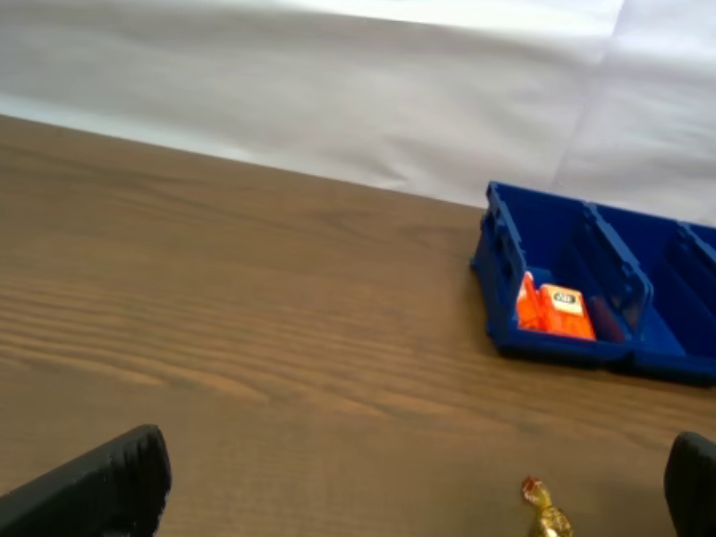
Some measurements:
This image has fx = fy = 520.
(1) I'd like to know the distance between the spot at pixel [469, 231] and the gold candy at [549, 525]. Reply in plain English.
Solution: Around 35.2 centimetres, point to point.
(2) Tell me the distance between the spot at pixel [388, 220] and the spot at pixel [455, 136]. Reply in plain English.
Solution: The distance is about 12.2 centimetres.
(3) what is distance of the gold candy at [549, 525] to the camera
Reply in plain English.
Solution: Looks like 26.0 centimetres.
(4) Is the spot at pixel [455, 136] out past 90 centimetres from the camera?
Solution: no
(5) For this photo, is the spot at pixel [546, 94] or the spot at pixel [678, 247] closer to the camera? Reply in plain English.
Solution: The spot at pixel [678, 247] is closest.
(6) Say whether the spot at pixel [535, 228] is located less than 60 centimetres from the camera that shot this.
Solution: yes
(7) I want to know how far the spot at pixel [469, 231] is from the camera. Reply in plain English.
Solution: It's about 56.4 centimetres away.
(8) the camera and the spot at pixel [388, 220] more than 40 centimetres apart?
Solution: yes
